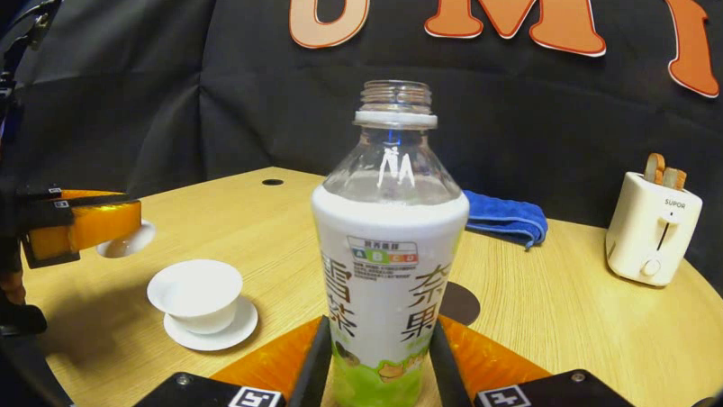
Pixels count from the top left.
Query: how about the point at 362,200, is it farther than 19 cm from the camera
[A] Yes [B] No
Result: B
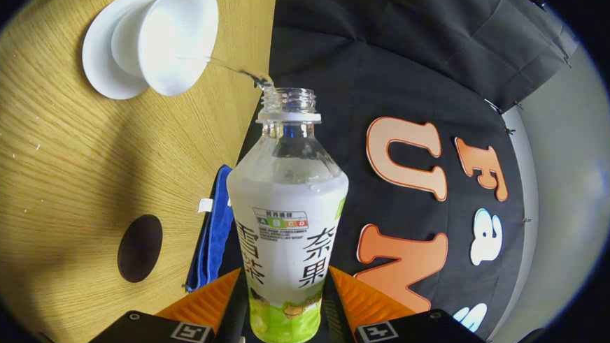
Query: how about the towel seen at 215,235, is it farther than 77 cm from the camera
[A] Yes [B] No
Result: B
